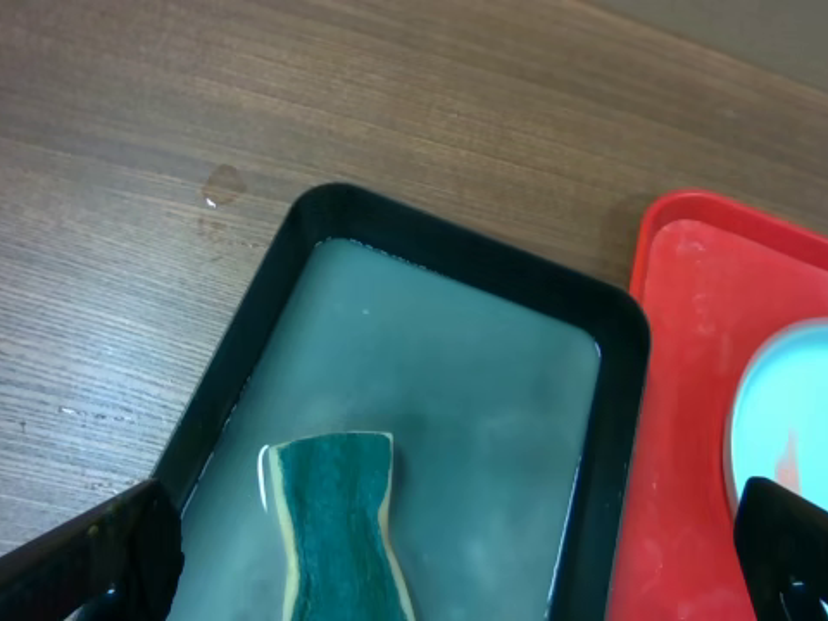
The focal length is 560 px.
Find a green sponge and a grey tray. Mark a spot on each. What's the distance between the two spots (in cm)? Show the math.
Green sponge: pixel (337, 528), depth ≈ 22.6 cm
Grey tray: pixel (457, 361), depth ≈ 29.4 cm
Gap across the image ≈ 7.9 cm
Depth gap = 29.4 − 22.6 = 6.8 cm
Straight-line distance = √(gap across the image² + depth gap²) = √(7.9² + 6.8²) = 10.4 cm
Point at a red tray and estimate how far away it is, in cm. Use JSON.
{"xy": [690, 380], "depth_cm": 31.8}
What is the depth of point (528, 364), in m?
0.30
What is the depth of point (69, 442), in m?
0.24
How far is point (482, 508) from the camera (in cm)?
26.8
